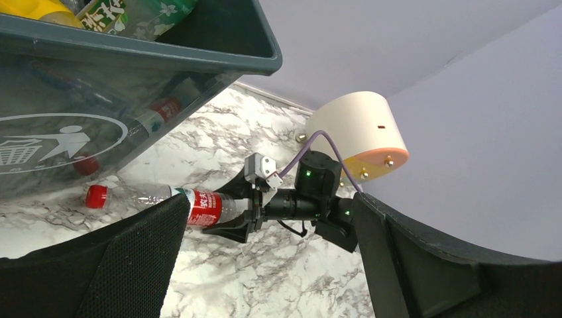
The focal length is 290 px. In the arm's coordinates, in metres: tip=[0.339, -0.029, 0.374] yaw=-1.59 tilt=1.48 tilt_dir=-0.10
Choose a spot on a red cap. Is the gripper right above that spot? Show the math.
Red cap: at (96, 197)
Spot straight below the gripper: (84, 288)
Offset right in the image ≈ -0.030 m, ignoring height (the point only appears right of the landing spot because of the viewpoint)
Offset up in the image ≈ 0.105 m
Image right, in the arm's axes = (cos(yaw), sin(yaw)) = (cos(-1.59), sin(-1.59)) = (-0.019, -1.000)
Image up, in the arm's axes = (-sin(yaw), cos(yaw)) = (1.000, -0.019)
Move = offset right × image right + offset up × image up = -0.030 × (-0.019, -1.000) + 0.105 × (1.000, -0.019) = (0.106, 0.028) m
New position = tip + move = (0.339, -0.029) + (0.106, 0.028) = (0.445, -0.001) m
Length of the move = √(0.106² + 0.028²) = 0.110 m
Lined up (within 0.02 m)? 0.110 ≥ 0.02, so no
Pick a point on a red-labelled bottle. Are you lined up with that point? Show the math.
Red-labelled bottle: at (215, 209)
Spot straight below the gripper: (84, 288)
Offset right in the image ≈ 0.138 m
Offset up in the image ≈ 0.132 m
Image right, in the arm's axes = (cos(yaw), sin(yaw)) = (cos(-1.59), sin(-1.59)) = (-0.019, -1.000)
Image up, in the arm's axes = (-sin(yaw), cos(yaw)) = (1.000, -0.019)
Move = offset right × image right + offset up × image up = 0.138 × (-0.019, -1.000) + 0.132 × (1.000, -0.019) = (0.129, -0.141) m
New position = tip + move = (0.339, -0.029) + (0.129, -0.141) = (0.468, -0.170) m
Length of the move = √(0.129² + (-0.141)²) = 0.191 m
Lined up (within 0.02 m)? 0.191 ≥ 0.02, so no
